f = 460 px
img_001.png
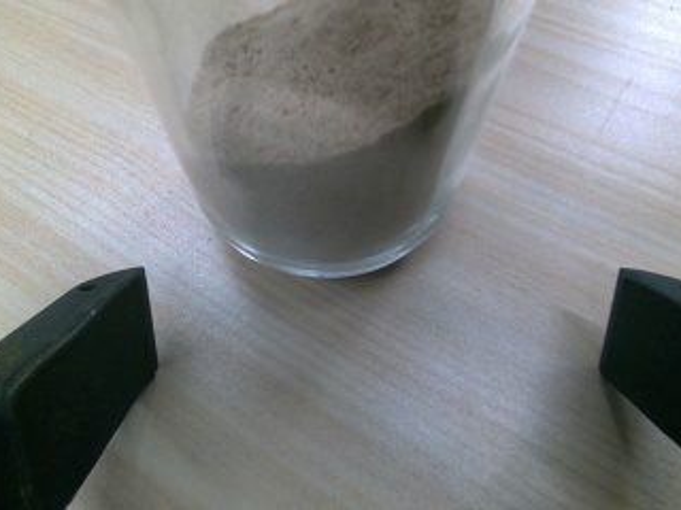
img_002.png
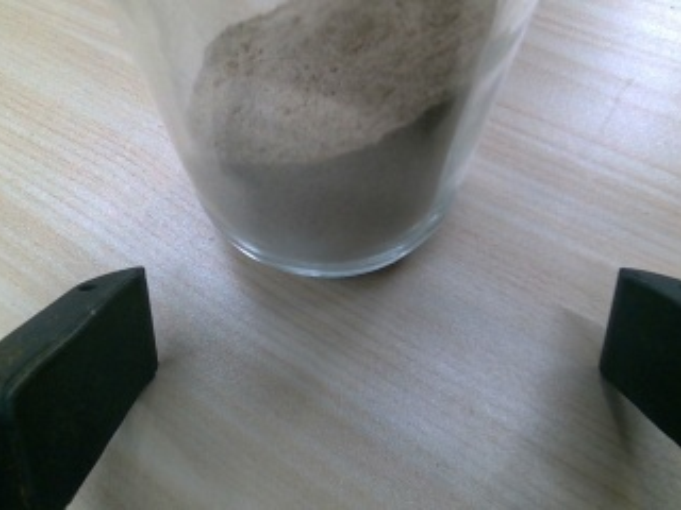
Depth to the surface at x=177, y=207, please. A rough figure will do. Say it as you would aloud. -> ten centimetres
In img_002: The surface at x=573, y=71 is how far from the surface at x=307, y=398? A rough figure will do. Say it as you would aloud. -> ten centimetres
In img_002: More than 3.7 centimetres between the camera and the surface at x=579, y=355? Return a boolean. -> true
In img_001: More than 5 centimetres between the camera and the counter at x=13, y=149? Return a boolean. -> true
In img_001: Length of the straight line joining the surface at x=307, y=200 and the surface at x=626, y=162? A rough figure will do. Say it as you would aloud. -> eight centimetres
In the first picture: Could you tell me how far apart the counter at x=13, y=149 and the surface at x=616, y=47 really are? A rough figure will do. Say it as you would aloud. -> fifteen centimetres
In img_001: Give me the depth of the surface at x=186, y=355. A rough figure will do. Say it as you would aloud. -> eight centimetres
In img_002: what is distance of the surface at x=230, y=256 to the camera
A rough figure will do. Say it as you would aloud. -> nine centimetres
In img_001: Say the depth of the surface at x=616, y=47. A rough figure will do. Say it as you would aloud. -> twelve centimetres
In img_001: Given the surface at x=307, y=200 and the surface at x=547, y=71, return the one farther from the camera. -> the surface at x=547, y=71
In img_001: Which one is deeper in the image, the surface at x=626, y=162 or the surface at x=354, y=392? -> the surface at x=626, y=162
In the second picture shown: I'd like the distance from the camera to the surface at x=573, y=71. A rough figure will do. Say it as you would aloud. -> eleven centimetres
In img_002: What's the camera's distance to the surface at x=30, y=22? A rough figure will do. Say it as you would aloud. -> thirteen centimetres
